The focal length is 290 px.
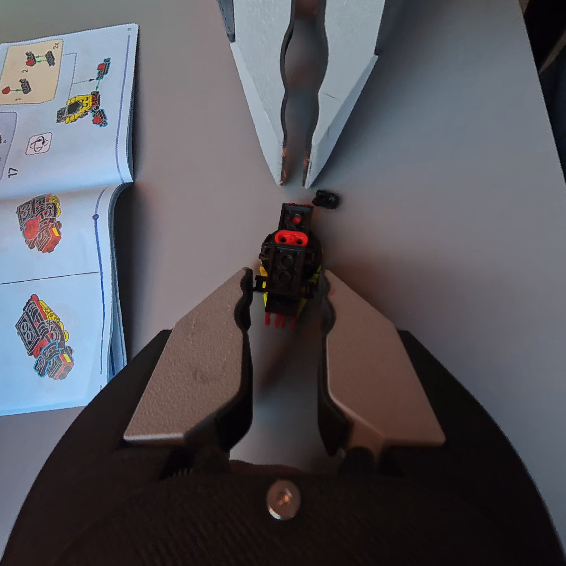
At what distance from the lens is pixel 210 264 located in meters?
0.163

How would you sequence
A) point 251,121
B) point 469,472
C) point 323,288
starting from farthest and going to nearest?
point 251,121 > point 323,288 > point 469,472

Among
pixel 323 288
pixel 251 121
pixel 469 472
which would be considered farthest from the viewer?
pixel 251 121

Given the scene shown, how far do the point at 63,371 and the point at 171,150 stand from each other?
0.141 m

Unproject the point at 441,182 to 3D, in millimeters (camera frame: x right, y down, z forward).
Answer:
(91, -57, 167)

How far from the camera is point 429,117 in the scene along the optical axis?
0.180 m

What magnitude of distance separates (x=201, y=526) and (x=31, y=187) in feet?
0.726

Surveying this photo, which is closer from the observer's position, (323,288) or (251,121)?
(323,288)

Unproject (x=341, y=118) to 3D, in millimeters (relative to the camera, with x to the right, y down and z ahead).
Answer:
(29, -80, 146)

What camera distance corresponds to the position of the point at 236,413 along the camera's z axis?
69 mm

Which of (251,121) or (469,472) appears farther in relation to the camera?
(251,121)

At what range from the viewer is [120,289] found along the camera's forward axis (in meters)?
0.163

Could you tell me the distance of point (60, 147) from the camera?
189 mm

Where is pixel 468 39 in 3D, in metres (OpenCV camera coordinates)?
(0.121, -0.157, 0.195)

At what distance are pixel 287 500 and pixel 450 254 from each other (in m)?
0.147

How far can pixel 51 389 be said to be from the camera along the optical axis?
14.3 cm

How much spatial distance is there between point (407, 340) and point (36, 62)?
0.307m

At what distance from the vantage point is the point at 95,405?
0.069 m

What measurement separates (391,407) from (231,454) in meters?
0.098

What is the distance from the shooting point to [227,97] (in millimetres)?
197

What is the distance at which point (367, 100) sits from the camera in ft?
0.614

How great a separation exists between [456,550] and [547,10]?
0.483 meters
